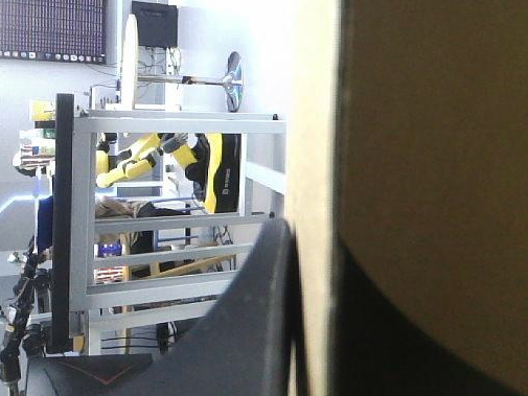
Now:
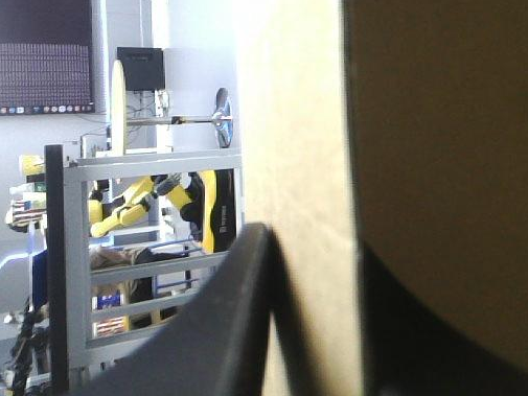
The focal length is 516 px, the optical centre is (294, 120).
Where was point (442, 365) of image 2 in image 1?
on the gripper
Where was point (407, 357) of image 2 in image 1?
on the gripper
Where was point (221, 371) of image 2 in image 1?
on the gripper
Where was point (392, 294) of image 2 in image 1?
on the gripper
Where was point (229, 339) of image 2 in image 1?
on the gripper
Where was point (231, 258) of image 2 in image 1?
on the gripper
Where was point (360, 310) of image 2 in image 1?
on the gripper
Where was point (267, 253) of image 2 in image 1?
on the gripper
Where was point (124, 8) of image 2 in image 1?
out of view
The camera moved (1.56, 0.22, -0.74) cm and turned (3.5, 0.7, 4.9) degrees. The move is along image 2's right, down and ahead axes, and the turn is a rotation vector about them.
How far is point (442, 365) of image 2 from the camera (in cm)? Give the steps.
Match in image 1: it moves with the camera, so can't triangulate
Depth ≈ 6.4 cm
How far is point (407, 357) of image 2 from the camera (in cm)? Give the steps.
Match in image 1: it moves with the camera, so can't triangulate
Depth ≈ 6.6 cm
